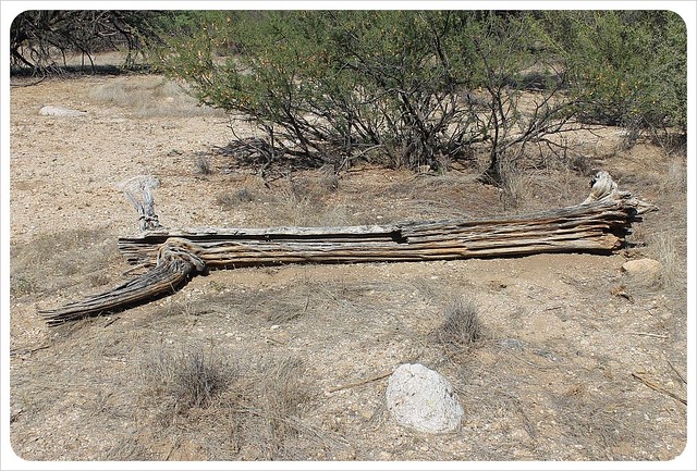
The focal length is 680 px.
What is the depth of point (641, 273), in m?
4.88
